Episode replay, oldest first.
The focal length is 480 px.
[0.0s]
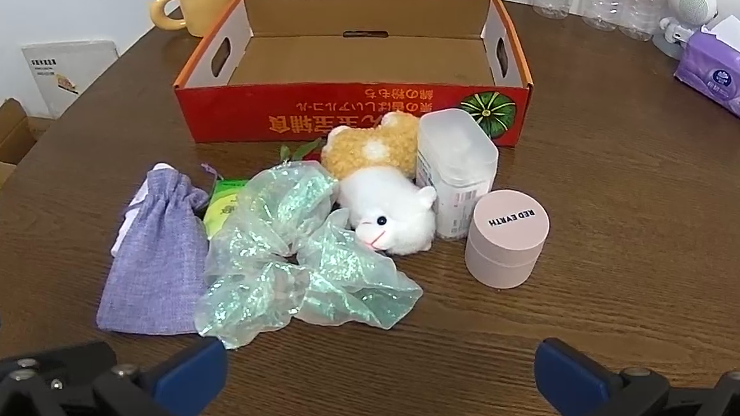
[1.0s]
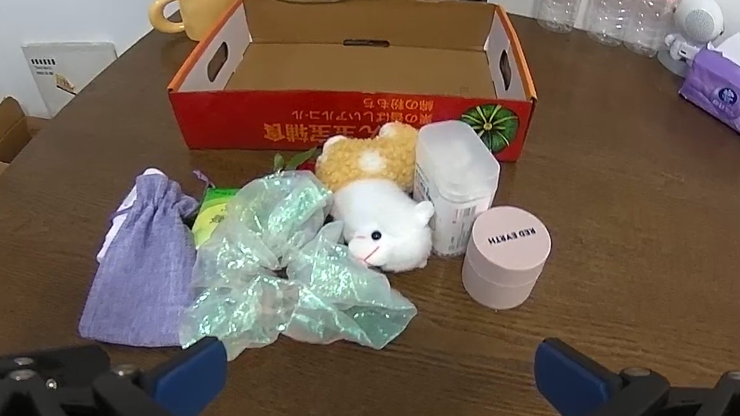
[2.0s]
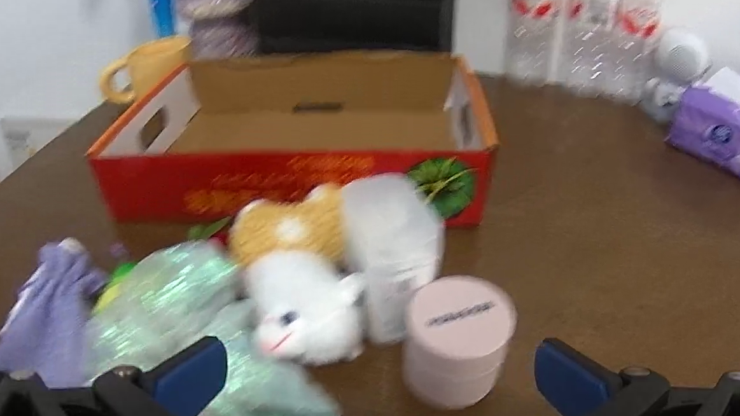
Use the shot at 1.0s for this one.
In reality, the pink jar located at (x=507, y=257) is 0.05 m wide.
